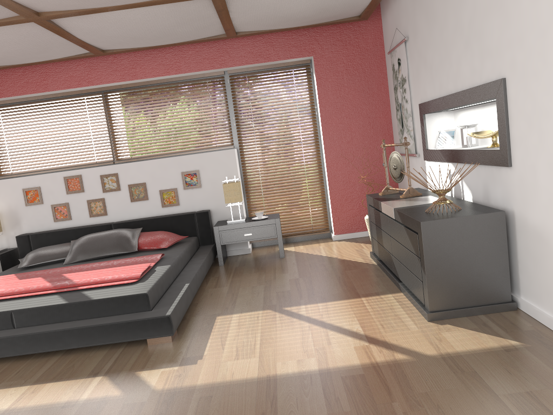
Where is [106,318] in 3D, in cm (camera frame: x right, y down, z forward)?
(-112, 73, 316)

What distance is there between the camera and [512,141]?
108 inches

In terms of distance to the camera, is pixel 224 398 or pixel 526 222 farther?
pixel 526 222

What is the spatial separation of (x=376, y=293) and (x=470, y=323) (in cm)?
85

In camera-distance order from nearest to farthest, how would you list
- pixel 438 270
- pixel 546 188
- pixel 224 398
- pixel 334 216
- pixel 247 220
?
pixel 224 398, pixel 546 188, pixel 438 270, pixel 247 220, pixel 334 216

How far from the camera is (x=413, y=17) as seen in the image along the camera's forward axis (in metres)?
4.19

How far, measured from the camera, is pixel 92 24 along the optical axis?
3966 mm

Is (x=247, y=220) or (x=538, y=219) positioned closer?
(x=538, y=219)

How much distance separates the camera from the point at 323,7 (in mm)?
4258

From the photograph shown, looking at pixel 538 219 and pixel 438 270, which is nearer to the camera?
pixel 538 219

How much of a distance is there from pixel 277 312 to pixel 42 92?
3.86 m

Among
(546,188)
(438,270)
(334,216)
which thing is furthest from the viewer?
(334,216)

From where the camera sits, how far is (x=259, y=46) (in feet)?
17.4

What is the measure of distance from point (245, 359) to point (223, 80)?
3696 millimetres

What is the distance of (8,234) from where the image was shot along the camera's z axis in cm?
546

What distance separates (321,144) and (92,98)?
2.71 metres

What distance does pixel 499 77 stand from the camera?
9.21 ft

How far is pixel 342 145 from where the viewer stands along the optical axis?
5451 millimetres

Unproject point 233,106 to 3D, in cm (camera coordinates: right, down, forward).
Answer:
(-51, -118, 560)

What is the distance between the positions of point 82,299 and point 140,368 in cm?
78

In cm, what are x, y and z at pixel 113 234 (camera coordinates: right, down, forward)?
(-162, 27, 476)

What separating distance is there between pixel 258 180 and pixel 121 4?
258cm

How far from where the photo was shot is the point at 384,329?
9.36 ft
